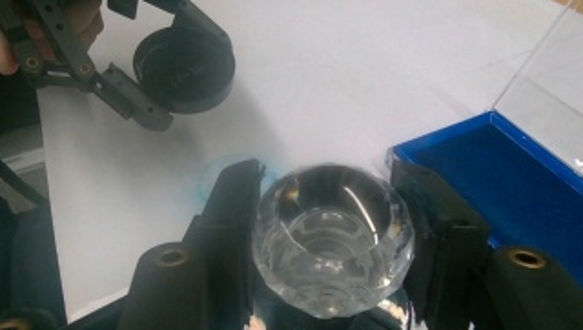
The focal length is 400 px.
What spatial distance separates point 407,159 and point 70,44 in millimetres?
194

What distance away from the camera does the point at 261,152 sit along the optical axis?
263mm

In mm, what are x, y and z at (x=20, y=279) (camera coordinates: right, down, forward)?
(-162, 69, 233)

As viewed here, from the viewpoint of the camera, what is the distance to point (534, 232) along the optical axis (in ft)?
0.660

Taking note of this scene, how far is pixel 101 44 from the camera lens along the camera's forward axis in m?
0.355

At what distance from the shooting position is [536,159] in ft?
0.780

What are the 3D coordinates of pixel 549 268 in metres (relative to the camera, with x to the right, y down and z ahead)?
(0.044, 0.018, 0.066)

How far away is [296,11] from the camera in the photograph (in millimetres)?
399

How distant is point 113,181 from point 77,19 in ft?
0.346

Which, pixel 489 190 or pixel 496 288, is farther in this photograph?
pixel 489 190

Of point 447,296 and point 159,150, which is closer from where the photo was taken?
point 447,296

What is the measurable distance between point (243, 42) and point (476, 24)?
0.223 m

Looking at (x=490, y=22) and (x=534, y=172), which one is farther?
(x=490, y=22)

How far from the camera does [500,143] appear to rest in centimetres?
24.8

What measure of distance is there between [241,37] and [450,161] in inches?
8.75

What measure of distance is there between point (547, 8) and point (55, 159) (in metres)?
0.470

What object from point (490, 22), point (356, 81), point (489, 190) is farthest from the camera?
point (490, 22)

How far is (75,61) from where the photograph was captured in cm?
20.2

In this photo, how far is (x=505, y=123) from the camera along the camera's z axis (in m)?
0.256

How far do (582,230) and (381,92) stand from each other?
161 millimetres

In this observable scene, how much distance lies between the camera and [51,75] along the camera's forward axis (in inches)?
8.44

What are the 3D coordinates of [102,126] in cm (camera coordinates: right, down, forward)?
(-13.3, -2.7, 28.0)

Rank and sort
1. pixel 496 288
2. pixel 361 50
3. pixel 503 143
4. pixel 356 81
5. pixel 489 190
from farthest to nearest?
pixel 361 50
pixel 356 81
pixel 503 143
pixel 489 190
pixel 496 288
